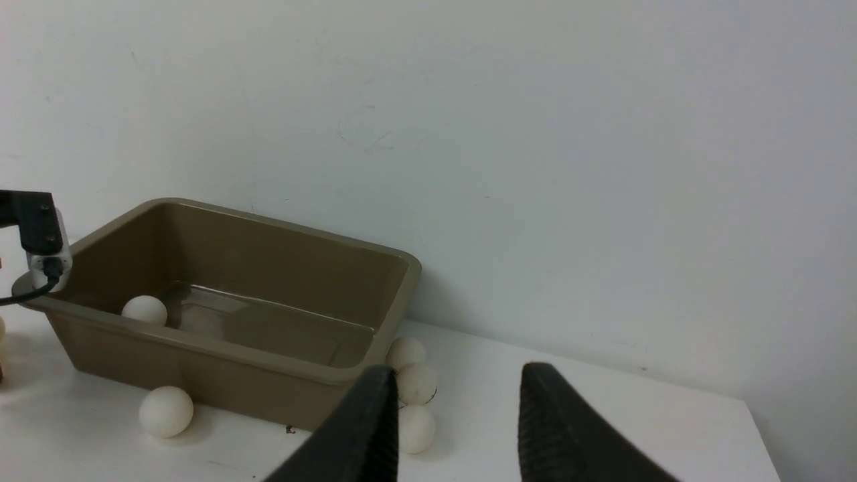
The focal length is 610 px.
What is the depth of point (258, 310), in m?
0.678
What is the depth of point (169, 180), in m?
0.681
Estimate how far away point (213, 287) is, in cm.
69.3
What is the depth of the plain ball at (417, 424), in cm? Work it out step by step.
Physical size ~ 3.9 cm
Endpoints: (417, 406), (417, 453)
Size in pixels = 453 - 406 = 47 px
Distance = focal length * physical size / size in pixels = 610 * 3.9 / 47 = 50.6 cm
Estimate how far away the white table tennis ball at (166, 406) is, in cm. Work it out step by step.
Physical size ~ 4.0 cm
Endpoints: (166, 386), (166, 438)
Size in pixels = 438 - 386 = 52 px
Distance = focal length * physical size / size in pixels = 610 * 4.0 / 52 = 46.9 cm
